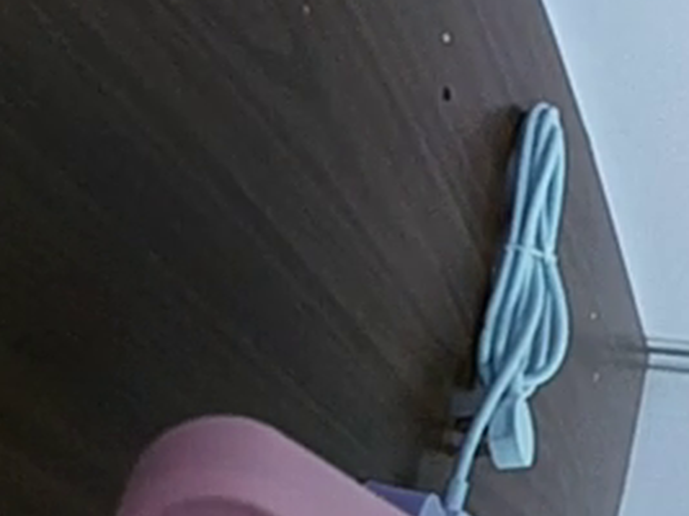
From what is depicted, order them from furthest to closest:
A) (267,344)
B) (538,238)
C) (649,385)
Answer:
(649,385), (538,238), (267,344)

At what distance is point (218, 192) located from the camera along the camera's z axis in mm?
264

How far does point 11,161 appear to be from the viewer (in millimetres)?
196

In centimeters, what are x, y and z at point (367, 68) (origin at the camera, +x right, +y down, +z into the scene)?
(0.9, -7.6, 34.4)

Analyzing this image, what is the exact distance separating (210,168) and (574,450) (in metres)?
0.48

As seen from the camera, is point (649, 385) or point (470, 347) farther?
point (649, 385)

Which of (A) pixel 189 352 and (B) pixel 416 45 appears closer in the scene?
(A) pixel 189 352

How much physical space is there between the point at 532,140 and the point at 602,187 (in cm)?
23.2

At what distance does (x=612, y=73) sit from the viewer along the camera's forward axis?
2.014ft

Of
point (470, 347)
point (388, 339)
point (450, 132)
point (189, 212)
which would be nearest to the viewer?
point (189, 212)

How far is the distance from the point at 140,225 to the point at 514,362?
0.821 feet

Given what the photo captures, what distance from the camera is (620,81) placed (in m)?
0.62

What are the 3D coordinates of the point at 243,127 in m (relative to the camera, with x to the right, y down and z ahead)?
(-0.032, -0.042, 0.274)

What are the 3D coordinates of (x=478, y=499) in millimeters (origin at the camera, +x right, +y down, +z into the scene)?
(76, 135, 472)

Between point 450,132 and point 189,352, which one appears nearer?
point 189,352

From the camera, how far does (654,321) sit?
0.91 metres

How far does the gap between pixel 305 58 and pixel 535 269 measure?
21.6 centimetres

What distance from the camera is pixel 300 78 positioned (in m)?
0.30

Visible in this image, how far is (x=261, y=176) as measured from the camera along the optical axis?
285 millimetres

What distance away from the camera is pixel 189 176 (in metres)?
0.25

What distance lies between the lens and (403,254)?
1.232 ft

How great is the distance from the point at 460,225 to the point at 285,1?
0.17 metres

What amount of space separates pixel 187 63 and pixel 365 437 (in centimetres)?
17.6
